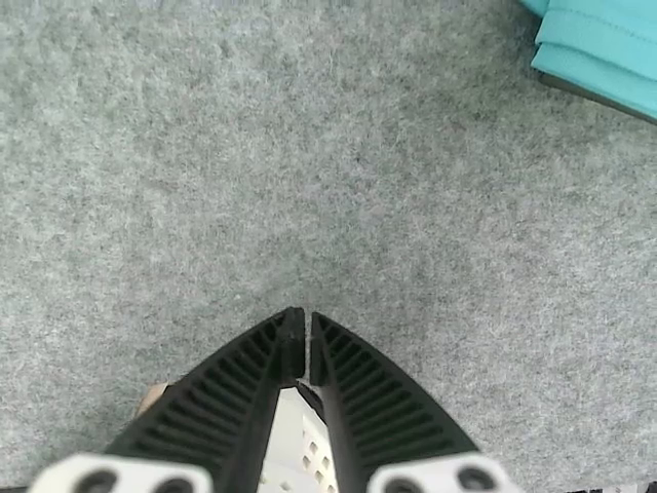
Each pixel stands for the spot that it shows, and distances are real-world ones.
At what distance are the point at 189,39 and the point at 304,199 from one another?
0.083m

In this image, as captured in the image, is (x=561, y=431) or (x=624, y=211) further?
(x=561, y=431)

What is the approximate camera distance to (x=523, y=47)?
20.3 centimetres

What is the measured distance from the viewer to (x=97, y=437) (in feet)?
0.793

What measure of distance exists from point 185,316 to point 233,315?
23 mm

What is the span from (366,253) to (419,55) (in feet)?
0.299

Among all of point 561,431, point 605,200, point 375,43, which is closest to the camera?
point 375,43

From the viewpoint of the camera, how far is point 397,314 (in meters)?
0.233

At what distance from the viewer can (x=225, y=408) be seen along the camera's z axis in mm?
92

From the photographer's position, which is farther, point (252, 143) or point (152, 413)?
point (252, 143)

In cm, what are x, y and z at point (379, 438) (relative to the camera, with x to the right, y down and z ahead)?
(0.7, 3.5, 8.6)

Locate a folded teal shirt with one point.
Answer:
(601,46)

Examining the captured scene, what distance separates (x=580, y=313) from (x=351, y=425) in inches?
7.55

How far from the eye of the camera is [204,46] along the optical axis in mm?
196

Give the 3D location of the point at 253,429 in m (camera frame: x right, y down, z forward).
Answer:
(-0.017, 0.037, 0.093)

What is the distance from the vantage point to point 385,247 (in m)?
0.223

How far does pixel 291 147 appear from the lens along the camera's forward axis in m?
0.209

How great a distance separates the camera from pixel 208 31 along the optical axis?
19.5cm
